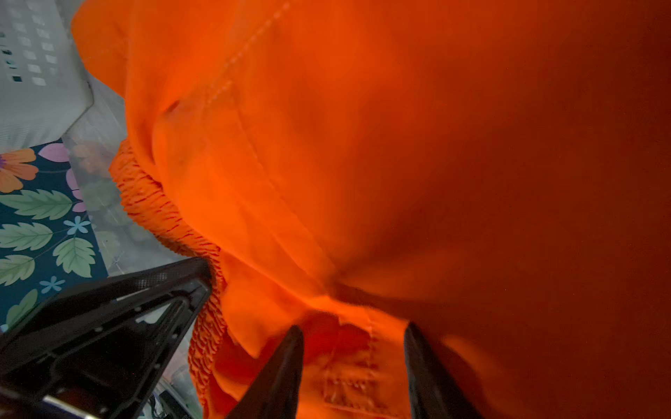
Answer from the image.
The spot at (183, 287) is at a depth of 0.135 meters.
Seen from the camera, the spot at (101, 261) lies at a depth of 0.478 meters.
From where the picture was taken, the spot at (172, 337) is about 0.137 meters away.
